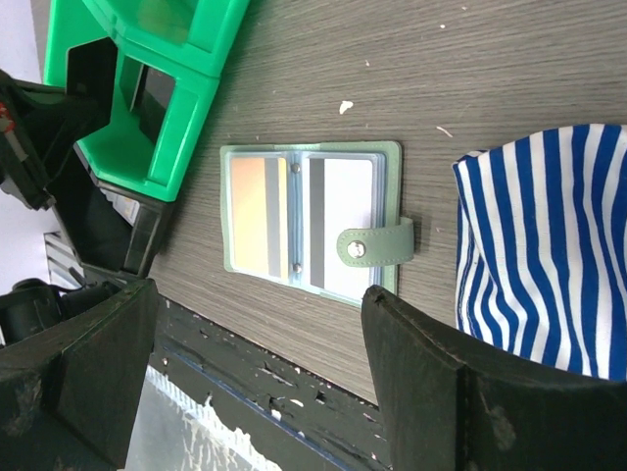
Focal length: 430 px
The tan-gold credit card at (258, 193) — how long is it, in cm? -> 8.6
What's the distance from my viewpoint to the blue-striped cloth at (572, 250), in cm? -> 15.8
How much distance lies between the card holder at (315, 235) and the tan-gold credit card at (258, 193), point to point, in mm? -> 56
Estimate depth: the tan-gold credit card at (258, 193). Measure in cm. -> 30.5
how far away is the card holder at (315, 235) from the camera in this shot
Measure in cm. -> 27.8
